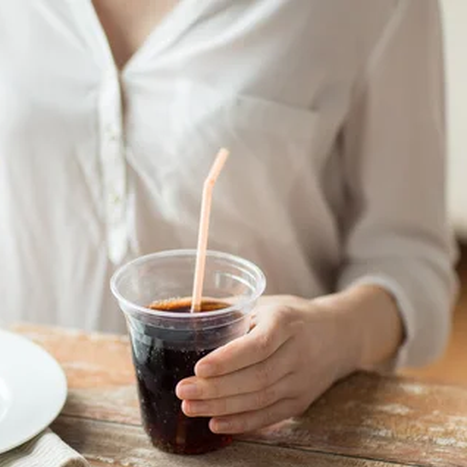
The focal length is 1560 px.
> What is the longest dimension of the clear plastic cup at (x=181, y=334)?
That's around 5.1 inches.
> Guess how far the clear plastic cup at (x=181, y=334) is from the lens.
Its depth is about 38.5 inches.
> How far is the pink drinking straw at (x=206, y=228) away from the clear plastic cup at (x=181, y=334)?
That's roughly 2.7 inches.
